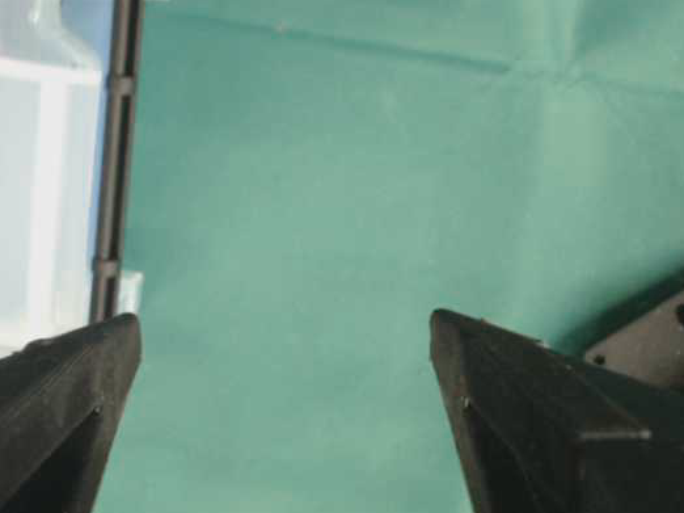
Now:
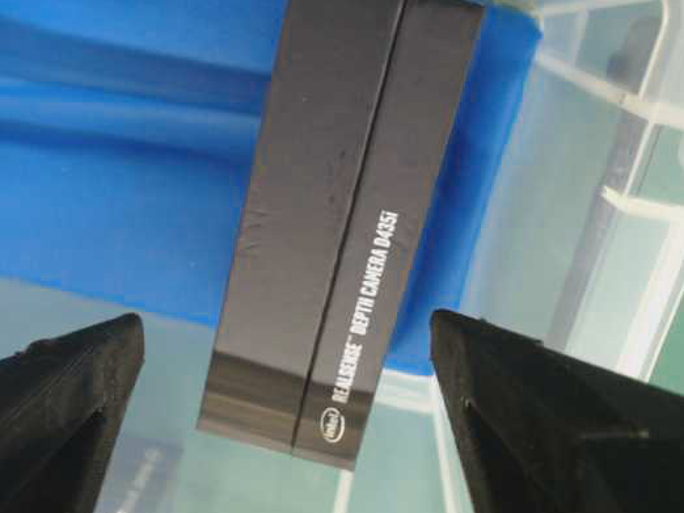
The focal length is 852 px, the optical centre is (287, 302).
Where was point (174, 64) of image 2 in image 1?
out of view
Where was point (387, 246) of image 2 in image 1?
out of view
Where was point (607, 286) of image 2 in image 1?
out of view
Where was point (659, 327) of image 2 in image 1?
[66, 183]
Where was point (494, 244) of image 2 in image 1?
hidden
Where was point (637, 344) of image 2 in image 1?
[45, 199]
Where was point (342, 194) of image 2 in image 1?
out of view
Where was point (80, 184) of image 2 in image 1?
out of view
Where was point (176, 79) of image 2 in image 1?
out of view
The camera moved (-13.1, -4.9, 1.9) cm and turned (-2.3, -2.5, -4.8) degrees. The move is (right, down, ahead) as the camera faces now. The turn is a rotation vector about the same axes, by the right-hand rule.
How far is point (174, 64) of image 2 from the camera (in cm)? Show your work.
Match in image 1: out of view, so can't triangulate
Depth ≈ 32.1 cm
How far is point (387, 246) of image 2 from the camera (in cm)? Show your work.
Match in image 1: out of view, so can't triangulate
Depth ≈ 24.3 cm
